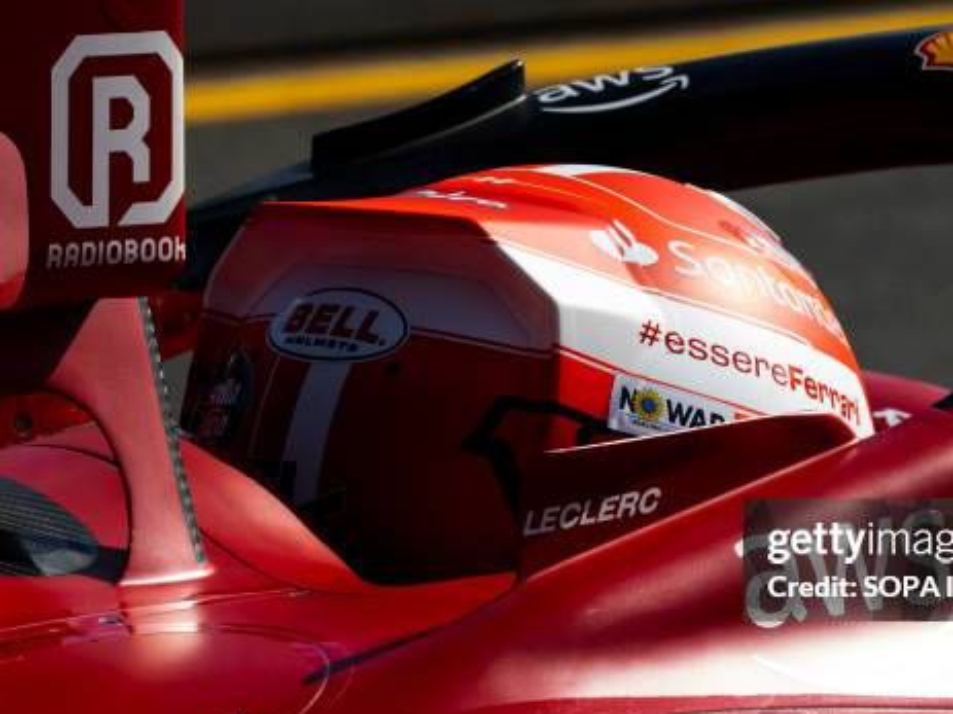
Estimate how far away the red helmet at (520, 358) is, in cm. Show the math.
Endpoints: (180, 418), (839, 319)
True span ≈ 29.0 cm
Span in pixels = √((839 − 180)² + (418 − 319)²) = 666 px
Focal length ≈ 13490 px
Depth = focal length × true span ÷ span in pixels = 13490 × 29.0 ÷ 666 = 587.4 cm
